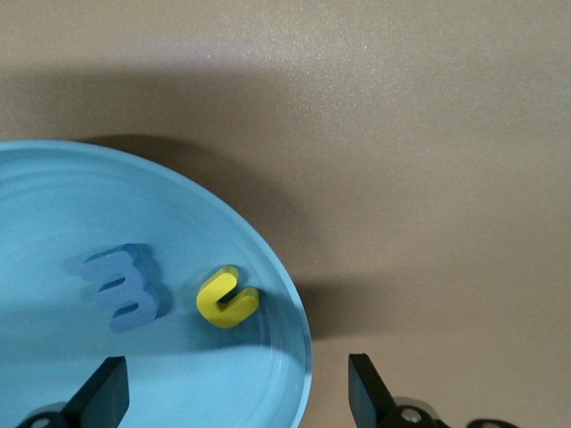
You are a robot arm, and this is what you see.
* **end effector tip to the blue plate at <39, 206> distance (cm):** 10.6
